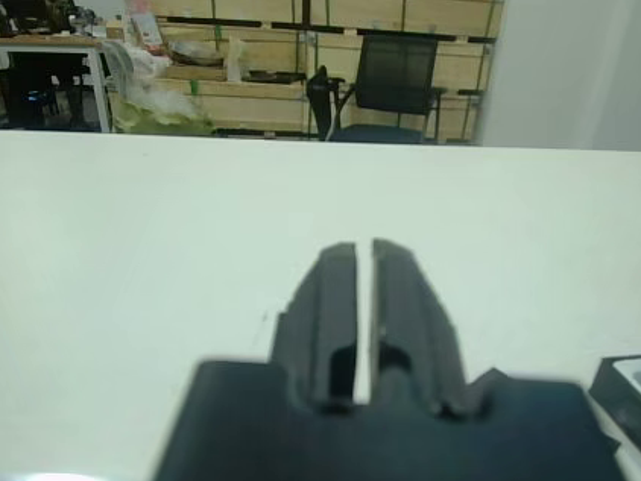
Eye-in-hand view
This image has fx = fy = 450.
How far away from the viewer does the person near (53, 5) sit? Roughly is fine. Don't use digits.
three hundred six centimetres
Now determine: point (70, 157) or point (397, 78), which is farther from the camera?
point (397, 78)
Estimate the distance from the camera to the chair near (394, 81). Roughly is fine. Don't use digits.
two hundred forty centimetres
Estimate the true distance between the chair near (394, 81) and the person near (53, 5). Roughly is fine. Don't use digits.
two hundred twenty-two centimetres
Point (18, 184) farther than point (442, 284) by? Roughly is fine. Don't use digits.
eighteen centimetres
Which is farther away in this picture, point (457, 251) or point (532, 322)?
point (457, 251)
